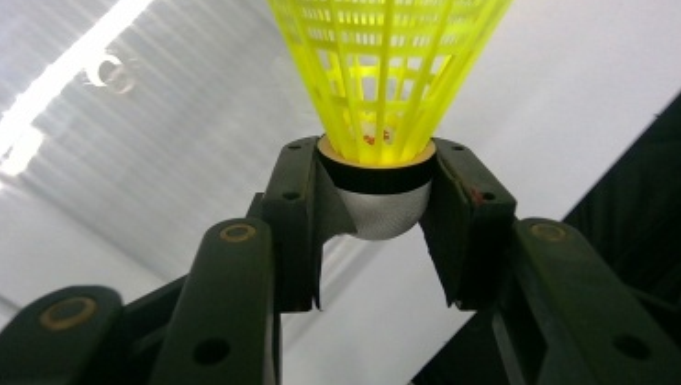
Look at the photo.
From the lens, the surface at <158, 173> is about 216 mm away.
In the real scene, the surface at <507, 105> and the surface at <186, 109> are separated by 182 mm, point to point.
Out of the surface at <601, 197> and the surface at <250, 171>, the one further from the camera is the surface at <601, 197>.
